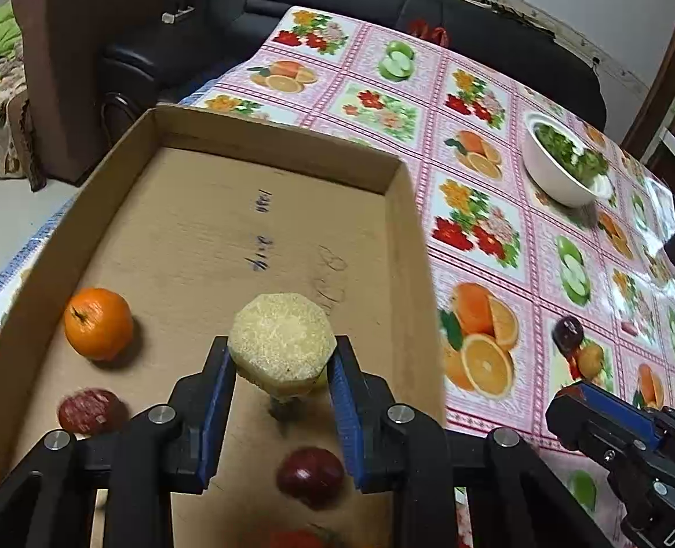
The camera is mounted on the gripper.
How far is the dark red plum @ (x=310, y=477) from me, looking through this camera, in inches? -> 5.2 in from the camera.
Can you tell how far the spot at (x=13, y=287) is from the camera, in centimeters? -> Looks like 15.2 cm.
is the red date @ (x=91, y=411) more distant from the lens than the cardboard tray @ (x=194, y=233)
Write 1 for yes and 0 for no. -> 0
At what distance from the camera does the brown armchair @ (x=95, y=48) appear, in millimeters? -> Around 840 mm.
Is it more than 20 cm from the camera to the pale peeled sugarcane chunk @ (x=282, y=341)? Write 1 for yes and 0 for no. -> 0
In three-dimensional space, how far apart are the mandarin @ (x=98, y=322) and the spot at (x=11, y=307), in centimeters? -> approx 4.8 cm
